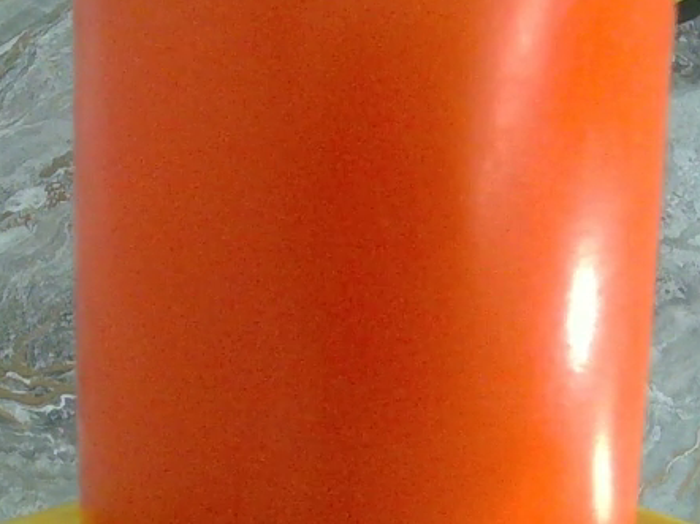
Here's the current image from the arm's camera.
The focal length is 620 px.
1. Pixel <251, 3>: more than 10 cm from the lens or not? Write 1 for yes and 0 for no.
0
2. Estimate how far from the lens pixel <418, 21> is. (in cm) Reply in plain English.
Pixel <418, 21> has a depth from the camera of 5 cm.
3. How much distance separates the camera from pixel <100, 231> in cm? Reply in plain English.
The estimated depth of pixel <100, 231> from the camera is 5 cm.
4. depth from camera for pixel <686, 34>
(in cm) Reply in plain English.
From the look of it, pixel <686, 34> is 38 cm from the camera.
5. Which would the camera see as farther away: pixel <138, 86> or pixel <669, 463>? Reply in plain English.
Comparing how far pixel <138, 86> and pixel <669, 463> are from the camera, the farther is pixel <669, 463>.
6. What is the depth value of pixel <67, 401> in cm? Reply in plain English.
The camera sees pixel <67, 401> at a depth of 22 cm.
